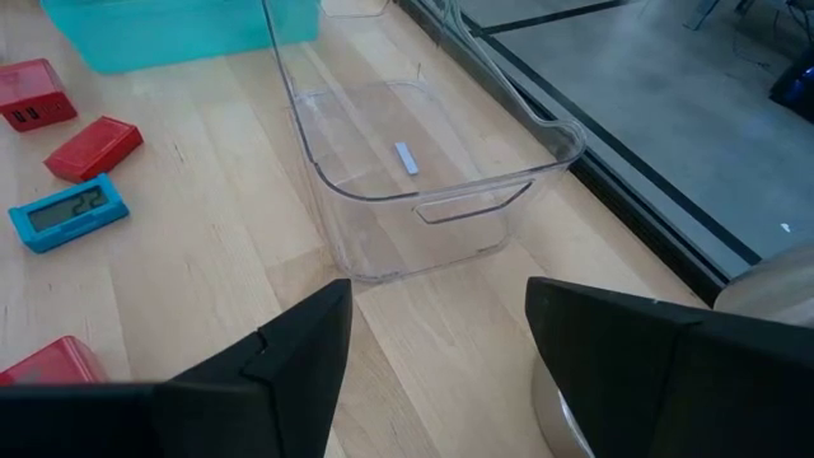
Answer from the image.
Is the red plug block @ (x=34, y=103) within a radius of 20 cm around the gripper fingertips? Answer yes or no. no
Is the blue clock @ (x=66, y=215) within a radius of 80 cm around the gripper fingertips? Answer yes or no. yes
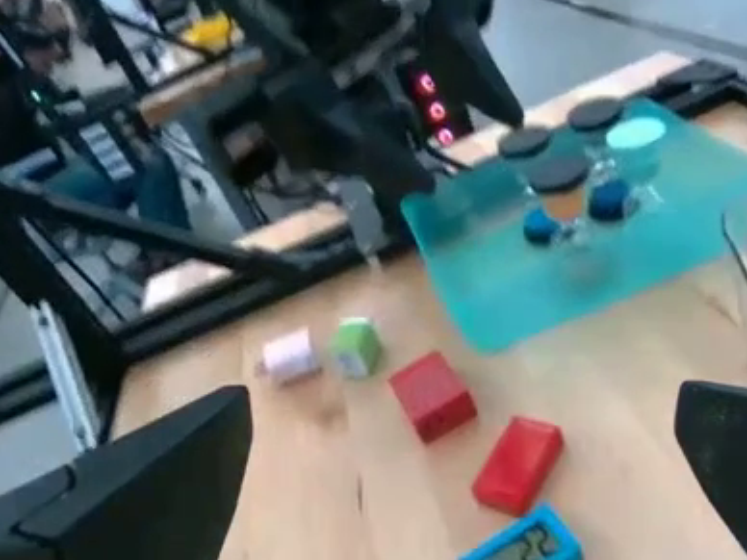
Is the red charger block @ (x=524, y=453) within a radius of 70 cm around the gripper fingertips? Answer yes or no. yes
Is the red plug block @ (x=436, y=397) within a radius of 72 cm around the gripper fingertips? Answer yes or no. yes
